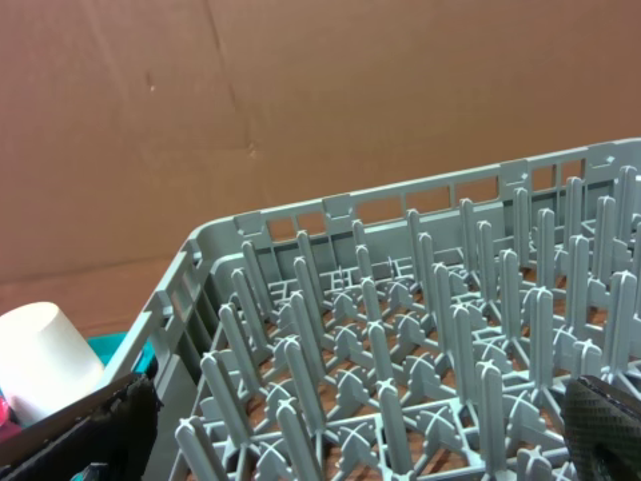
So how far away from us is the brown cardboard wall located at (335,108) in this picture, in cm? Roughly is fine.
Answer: 57 cm
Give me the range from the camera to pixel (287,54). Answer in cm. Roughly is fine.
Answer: 54 cm
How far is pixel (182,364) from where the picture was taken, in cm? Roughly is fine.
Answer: 35 cm
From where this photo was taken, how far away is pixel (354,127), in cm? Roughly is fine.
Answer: 58 cm
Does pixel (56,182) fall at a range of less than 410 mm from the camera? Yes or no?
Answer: no
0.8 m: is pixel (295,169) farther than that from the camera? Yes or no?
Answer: no
